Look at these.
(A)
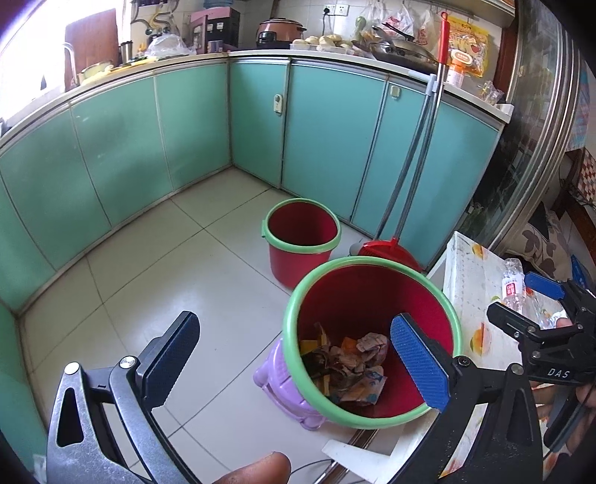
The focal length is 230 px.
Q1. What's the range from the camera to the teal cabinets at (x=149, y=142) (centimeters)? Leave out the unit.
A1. 86.4

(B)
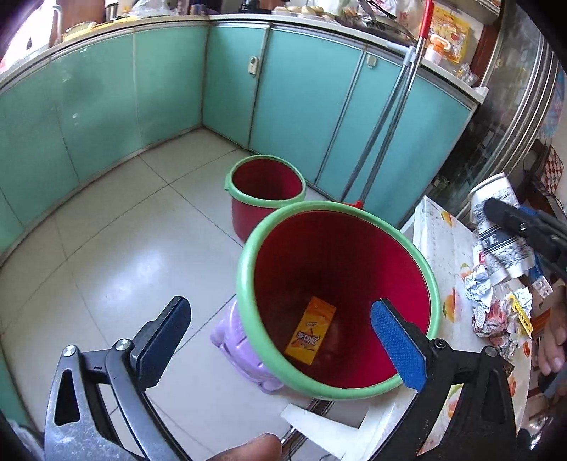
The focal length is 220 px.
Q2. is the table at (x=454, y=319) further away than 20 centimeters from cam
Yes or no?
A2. Yes

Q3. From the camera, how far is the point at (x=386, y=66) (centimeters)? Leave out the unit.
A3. 51.2

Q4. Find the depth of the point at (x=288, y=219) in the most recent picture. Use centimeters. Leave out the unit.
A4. 26.2

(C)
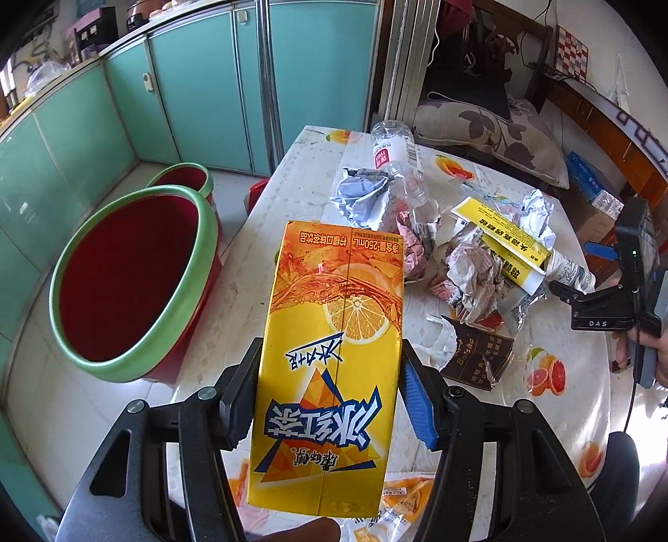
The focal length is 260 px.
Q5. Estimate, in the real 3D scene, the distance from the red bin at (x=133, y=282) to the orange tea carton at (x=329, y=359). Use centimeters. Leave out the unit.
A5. 40.6

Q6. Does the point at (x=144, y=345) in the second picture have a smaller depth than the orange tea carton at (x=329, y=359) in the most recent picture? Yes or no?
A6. Yes

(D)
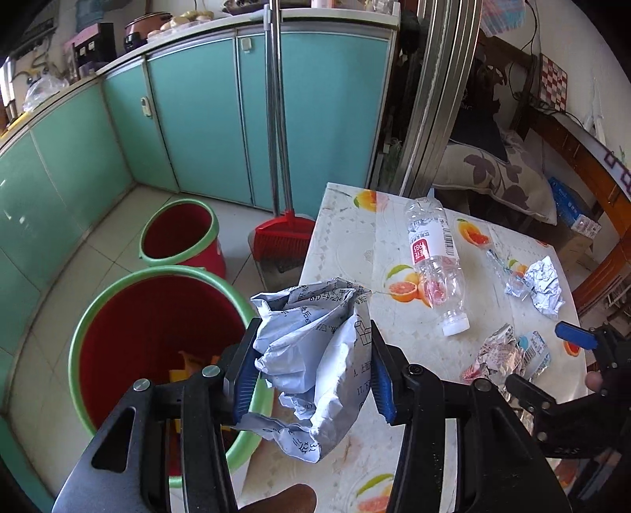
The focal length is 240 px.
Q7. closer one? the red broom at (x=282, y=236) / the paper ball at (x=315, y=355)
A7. paper ball

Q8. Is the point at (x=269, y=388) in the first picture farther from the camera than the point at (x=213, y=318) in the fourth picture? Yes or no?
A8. Yes

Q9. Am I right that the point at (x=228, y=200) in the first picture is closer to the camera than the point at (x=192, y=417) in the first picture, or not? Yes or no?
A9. No

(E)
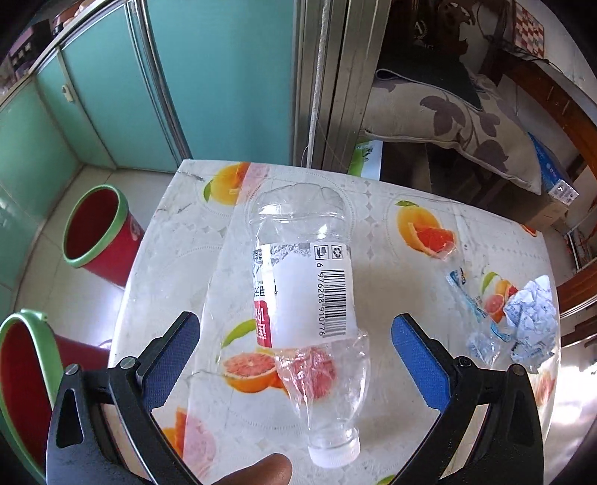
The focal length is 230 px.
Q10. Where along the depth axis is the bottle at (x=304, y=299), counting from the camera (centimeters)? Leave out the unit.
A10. 11.1

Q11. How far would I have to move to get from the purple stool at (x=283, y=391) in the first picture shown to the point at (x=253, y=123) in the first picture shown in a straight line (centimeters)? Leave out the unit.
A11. 117.9

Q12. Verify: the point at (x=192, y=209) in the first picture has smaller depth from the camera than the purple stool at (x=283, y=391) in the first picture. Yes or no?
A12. No

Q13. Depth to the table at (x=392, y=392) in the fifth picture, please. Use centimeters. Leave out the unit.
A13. 13.4

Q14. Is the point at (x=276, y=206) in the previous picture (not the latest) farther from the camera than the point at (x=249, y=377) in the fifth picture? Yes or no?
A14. Yes

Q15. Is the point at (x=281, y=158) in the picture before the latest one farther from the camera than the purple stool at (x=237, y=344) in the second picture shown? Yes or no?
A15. Yes

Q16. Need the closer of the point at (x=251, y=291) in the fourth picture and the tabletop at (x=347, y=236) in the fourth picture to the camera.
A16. tabletop at (x=347, y=236) in the fourth picture

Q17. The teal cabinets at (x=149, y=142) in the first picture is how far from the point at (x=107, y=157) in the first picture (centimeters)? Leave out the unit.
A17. 22.9

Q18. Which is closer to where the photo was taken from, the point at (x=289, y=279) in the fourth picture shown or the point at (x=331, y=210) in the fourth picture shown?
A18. point at (x=331, y=210) in the fourth picture shown

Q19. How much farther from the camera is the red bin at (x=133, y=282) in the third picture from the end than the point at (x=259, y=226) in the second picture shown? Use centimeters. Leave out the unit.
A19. 10.0

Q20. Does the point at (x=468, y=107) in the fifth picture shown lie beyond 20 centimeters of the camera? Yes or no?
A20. Yes

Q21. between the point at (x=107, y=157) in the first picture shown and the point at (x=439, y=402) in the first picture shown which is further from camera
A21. point at (x=107, y=157) in the first picture shown

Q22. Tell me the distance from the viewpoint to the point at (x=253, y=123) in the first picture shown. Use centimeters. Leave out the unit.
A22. 107.8

